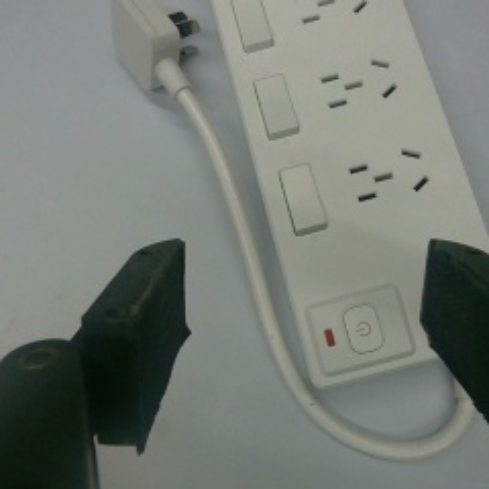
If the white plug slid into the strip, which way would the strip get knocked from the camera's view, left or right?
right

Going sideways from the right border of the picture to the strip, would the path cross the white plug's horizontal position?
no

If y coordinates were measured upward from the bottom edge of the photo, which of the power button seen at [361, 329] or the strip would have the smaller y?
the power button

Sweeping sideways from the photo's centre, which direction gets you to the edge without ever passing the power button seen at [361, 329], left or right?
left

